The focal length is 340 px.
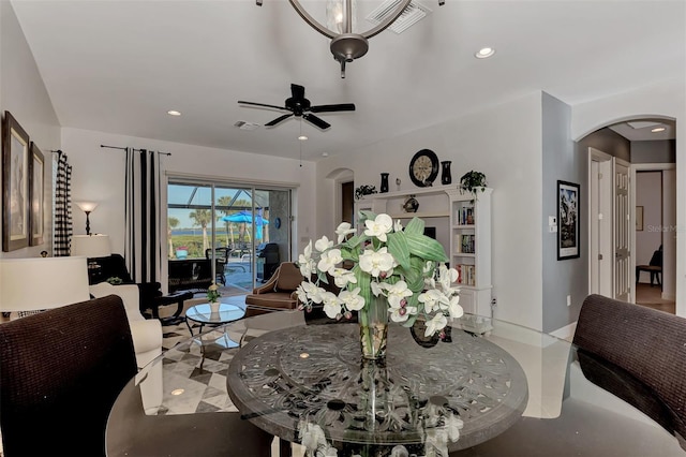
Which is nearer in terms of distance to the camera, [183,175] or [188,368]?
[188,368]

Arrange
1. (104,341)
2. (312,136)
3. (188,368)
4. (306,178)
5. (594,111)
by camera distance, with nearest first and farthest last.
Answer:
(104,341), (188,368), (594,111), (312,136), (306,178)

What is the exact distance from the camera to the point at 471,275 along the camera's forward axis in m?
3.92

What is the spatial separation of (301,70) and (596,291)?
453cm

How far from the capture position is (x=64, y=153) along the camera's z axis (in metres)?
4.34

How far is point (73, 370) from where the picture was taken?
3.59 ft

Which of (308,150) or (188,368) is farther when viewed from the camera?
(308,150)

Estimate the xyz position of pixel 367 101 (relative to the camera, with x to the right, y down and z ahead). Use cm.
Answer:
(26, -139, 372)

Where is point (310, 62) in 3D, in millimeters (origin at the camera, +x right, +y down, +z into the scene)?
(-273, -1384, 2832)

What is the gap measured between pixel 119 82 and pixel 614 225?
241 inches

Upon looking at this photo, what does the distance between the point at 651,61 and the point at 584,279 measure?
95.5 inches

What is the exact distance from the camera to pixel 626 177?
504 cm

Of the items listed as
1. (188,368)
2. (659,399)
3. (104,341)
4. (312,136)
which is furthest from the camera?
(312,136)

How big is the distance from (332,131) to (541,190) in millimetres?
2801

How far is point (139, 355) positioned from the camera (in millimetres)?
2332

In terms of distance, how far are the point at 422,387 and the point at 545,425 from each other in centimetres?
48

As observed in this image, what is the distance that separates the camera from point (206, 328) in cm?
425

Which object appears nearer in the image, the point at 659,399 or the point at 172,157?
the point at 659,399

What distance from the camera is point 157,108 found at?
3.93 metres

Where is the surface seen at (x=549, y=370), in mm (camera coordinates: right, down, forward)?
(1033, 711, 1697)

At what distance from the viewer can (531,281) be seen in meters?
3.58

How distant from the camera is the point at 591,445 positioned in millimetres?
1098

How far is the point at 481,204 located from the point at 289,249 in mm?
4179
